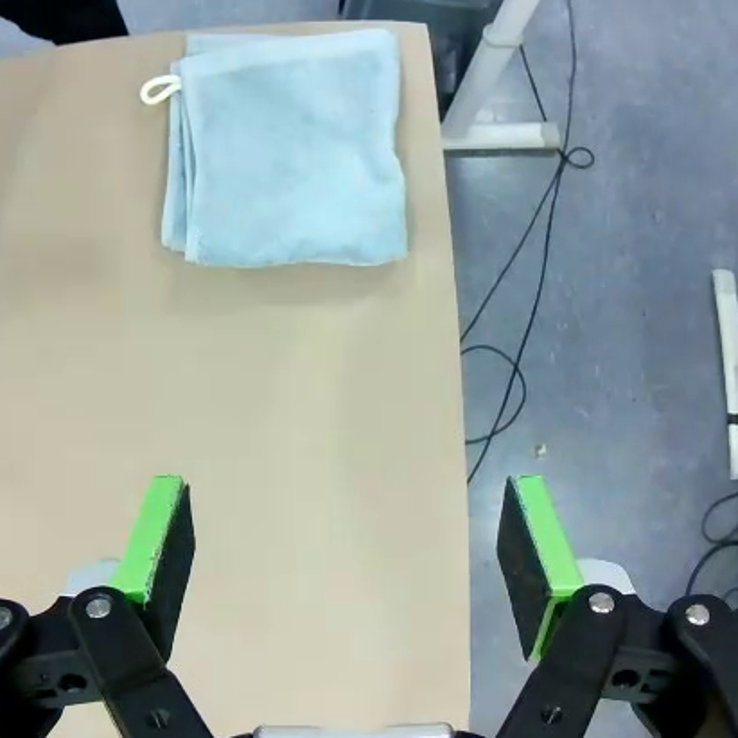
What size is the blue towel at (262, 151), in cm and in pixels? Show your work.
True span ~ 16.6 cm
Edges: (171, 155), (394, 146)
Span in pixels = sqrt((394 - 171)**2 + (155 - 146)**2) = 223 px
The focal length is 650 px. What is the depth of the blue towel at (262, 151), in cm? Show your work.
Distance = focal length * true span / span in pixels = 650 * 16.6 / 223 = 48.4 cm
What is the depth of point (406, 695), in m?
0.44
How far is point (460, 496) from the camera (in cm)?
45.3
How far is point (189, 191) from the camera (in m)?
0.45
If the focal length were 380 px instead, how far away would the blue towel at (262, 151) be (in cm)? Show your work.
Distance = focal length * true span / span in pixels = 380 * 16.6 / 223 = 28.3 cm
